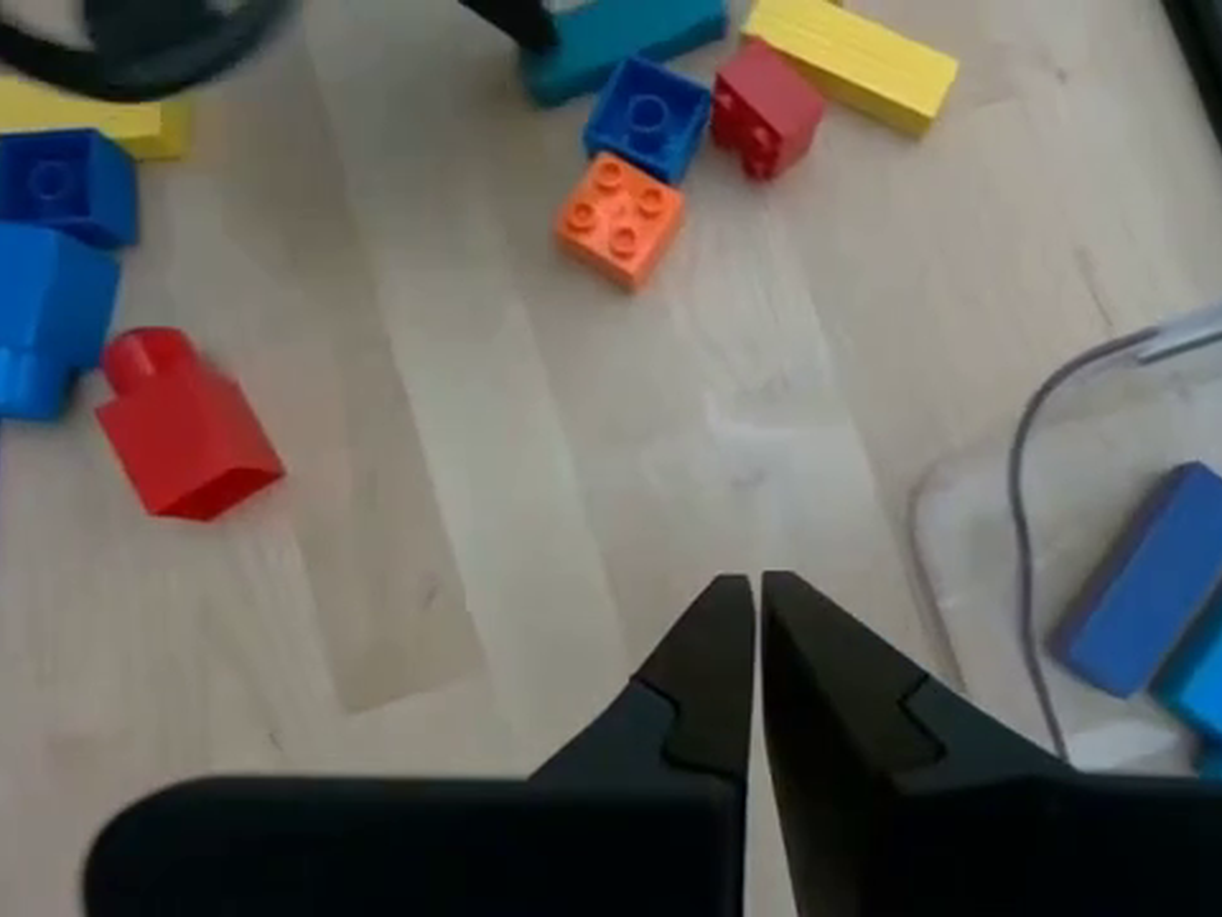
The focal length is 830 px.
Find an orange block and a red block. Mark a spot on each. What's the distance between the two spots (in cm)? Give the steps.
Orange block: at (622, 212), depth: about 26.7 cm
Red block: at (187, 434), depth: about 24.5 cm
Difference across the image: about 14.8 cm
Depth difference = 26.7 - 24.5 = 2.2 cm
Distance = sqrt(difference across the image^2 + depth difference^2) = sqrt(14.8^2 + 2.2^2) = 15.0 cm
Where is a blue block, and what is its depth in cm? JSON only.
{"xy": [1136, 607], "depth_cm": 25.5}
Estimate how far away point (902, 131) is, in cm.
29.2
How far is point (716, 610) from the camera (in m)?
0.091
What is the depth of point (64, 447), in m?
0.273
